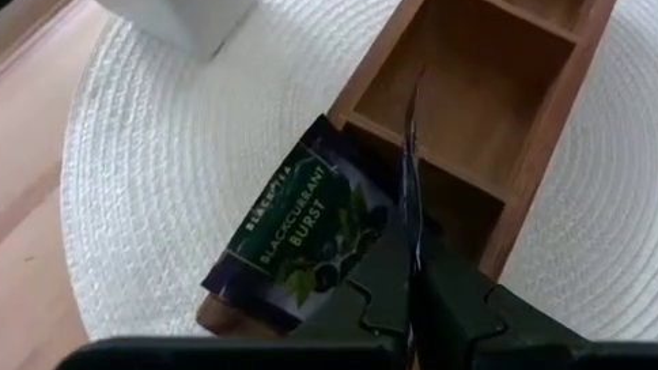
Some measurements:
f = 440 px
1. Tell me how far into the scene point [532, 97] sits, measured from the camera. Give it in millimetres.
198 mm.
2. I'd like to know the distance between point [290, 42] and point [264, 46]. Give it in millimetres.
13 mm.
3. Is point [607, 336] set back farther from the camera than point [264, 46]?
No.
